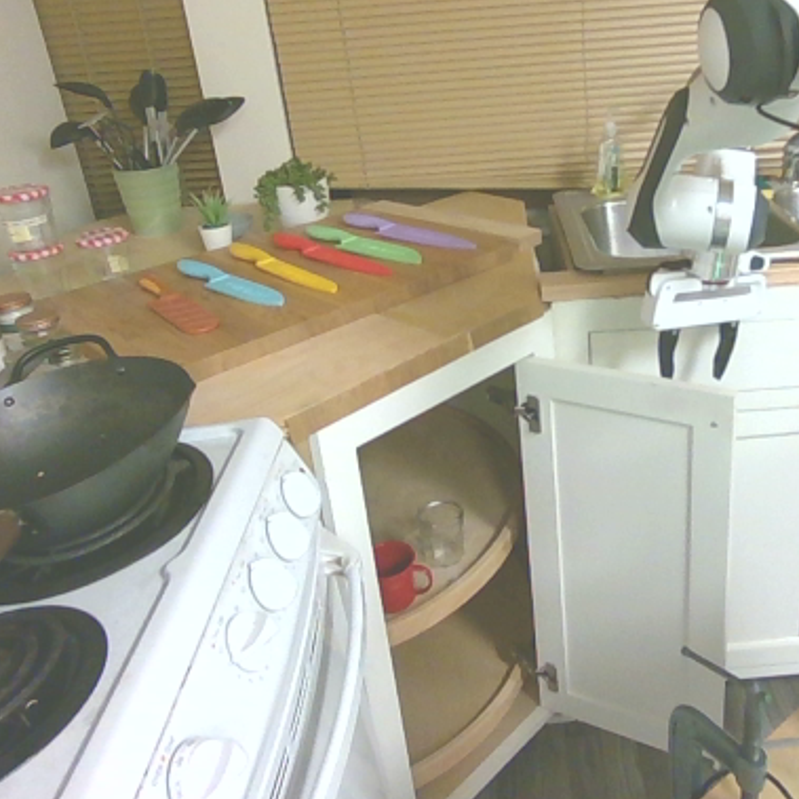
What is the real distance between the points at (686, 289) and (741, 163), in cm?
19.0
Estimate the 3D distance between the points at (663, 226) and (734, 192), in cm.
9.7
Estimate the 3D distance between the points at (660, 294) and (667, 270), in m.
0.035
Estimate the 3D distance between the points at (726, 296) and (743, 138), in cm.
36.4
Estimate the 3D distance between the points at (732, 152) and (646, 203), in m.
0.161
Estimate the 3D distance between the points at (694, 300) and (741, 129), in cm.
35.6
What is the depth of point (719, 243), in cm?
105.1
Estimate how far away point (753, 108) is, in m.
0.837
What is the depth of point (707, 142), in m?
0.907
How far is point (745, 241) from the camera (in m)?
1.043
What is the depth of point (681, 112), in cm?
90.5
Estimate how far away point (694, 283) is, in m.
1.169
